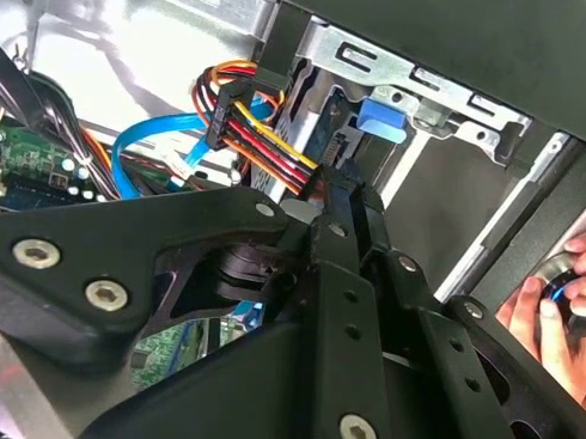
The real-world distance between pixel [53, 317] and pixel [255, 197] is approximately 6 cm.
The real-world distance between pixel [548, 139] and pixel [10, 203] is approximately 31 cm.
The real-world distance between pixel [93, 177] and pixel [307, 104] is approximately 14 cm.
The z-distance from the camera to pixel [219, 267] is 11 cm.
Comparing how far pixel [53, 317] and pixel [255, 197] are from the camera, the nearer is pixel [53, 317].
